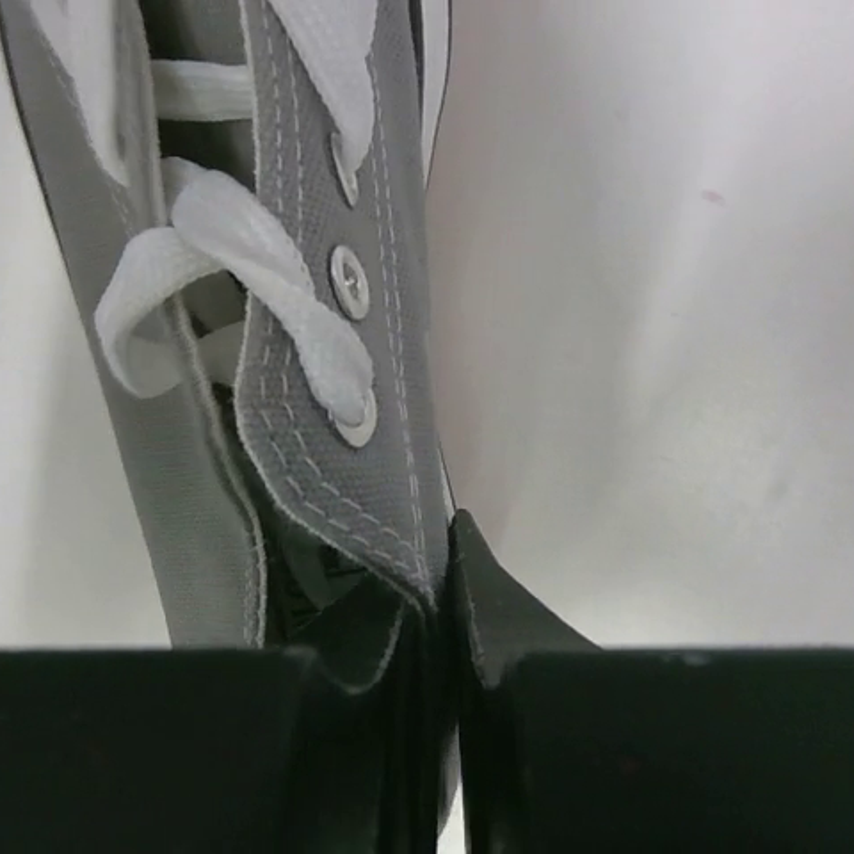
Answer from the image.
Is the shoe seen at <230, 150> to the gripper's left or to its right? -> left
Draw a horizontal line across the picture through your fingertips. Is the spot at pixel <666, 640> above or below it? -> below
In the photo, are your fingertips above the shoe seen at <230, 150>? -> no
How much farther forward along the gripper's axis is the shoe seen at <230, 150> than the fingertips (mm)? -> 15 millimeters
